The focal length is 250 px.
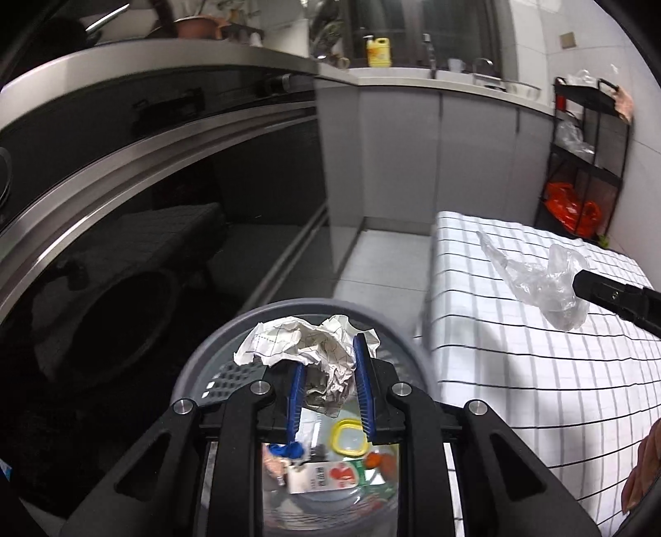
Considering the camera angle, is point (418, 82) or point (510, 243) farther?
point (418, 82)

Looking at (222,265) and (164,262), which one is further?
(222,265)

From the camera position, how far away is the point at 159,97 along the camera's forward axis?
175 mm

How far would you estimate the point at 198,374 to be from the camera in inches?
9.43

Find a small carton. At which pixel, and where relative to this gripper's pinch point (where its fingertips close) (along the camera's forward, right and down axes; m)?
(318, 475), offset (0.163, -0.019, 0.264)

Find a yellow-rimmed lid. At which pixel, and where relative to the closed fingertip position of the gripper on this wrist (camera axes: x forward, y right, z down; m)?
(350, 438), offset (0.247, 0.034, 0.248)

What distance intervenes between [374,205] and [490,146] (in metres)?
0.640

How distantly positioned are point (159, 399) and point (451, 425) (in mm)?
343

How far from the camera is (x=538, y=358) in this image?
0.218 metres

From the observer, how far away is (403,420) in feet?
0.214

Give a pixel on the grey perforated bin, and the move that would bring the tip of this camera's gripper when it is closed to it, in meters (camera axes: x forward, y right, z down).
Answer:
(231, 331), offset (0.149, -0.117, 0.030)

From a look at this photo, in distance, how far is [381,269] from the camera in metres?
1.061

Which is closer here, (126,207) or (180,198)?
(126,207)

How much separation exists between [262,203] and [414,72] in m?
1.409

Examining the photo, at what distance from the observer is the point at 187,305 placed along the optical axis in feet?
0.973

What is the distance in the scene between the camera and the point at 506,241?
0.407m

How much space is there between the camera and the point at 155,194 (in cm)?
21.5

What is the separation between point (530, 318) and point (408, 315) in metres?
0.598

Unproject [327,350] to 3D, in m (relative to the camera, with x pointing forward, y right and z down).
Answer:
(0.117, -0.002, 0.035)

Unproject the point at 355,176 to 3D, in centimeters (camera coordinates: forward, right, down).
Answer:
(98.6, 10.0, -41.3)
